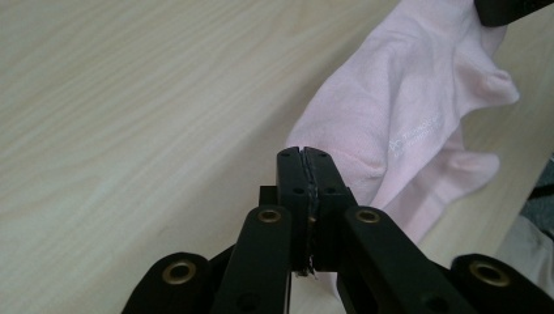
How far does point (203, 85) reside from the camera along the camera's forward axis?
0.762 ft

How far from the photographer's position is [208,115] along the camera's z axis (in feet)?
0.73

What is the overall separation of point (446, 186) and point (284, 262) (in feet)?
0.69

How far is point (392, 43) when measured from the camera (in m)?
0.14

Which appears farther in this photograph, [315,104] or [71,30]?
[71,30]

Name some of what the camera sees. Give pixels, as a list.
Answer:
- fabric (392,98)

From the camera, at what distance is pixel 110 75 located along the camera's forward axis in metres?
0.23

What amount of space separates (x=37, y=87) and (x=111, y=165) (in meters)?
0.09

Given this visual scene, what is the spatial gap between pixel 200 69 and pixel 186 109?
0.04 m

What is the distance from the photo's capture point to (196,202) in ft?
0.64

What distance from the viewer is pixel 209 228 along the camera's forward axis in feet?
0.63

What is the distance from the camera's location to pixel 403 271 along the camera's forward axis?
55mm

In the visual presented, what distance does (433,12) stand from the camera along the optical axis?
163 mm

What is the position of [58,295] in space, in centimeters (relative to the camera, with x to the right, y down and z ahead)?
(-13.0, 8.2, 16.7)

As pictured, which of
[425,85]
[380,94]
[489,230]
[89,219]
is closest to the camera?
[380,94]

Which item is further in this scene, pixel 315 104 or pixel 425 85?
pixel 425 85

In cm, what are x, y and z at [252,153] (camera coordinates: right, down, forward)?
(-1.8, -0.3, 21.5)

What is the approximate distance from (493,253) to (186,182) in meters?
0.23
